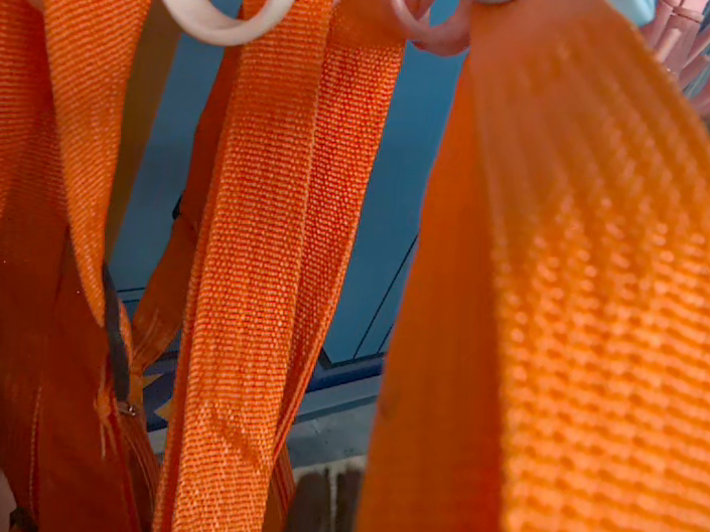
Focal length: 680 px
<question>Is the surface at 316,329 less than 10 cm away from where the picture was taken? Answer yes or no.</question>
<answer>No</answer>
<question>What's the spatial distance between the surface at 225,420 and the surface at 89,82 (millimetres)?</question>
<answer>94 mm</answer>
